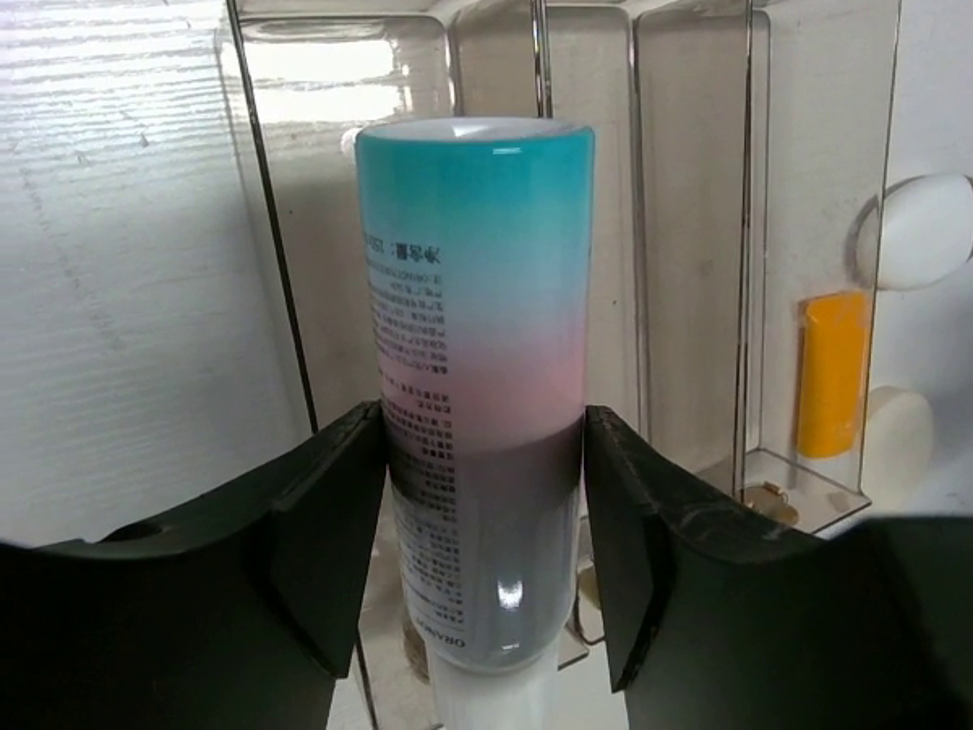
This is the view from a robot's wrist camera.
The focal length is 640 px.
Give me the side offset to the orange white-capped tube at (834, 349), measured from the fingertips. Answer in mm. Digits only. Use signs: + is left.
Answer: -181
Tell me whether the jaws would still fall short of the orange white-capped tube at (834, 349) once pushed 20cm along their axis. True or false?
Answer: False
